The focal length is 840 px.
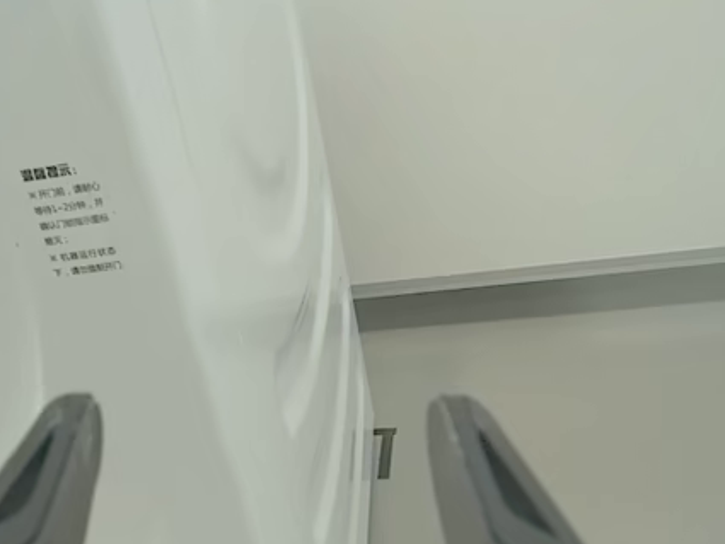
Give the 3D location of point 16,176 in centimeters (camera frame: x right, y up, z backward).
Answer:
(-13.0, 3.7, -30.6)

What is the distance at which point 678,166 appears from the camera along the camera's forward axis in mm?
917

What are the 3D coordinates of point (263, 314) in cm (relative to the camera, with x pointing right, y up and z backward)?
(-5.1, -2.1, -42.9)

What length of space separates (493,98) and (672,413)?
13.83 inches

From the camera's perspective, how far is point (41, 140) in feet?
0.992

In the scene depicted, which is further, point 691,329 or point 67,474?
point 691,329

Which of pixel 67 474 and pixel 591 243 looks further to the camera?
pixel 591 243

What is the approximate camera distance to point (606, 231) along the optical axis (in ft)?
3.094

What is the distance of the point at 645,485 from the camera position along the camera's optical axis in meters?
0.735

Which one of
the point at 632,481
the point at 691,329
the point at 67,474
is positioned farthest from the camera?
the point at 691,329

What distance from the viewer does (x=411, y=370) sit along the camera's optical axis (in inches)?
37.63

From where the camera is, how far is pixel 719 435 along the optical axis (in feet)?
2.559

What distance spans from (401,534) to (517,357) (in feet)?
0.963

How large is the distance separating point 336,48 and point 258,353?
0.527 meters

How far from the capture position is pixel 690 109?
2.943 ft

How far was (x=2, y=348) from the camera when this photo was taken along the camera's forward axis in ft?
1.151

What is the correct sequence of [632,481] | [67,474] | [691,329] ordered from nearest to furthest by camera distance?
[67,474], [632,481], [691,329]

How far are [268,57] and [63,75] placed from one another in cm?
25.2

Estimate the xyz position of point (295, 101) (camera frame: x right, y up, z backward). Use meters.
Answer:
(-0.049, 0.118, -0.611)

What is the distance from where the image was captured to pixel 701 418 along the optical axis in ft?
2.647

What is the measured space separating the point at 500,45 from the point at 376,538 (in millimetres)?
485

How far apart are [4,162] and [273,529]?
0.692 feet
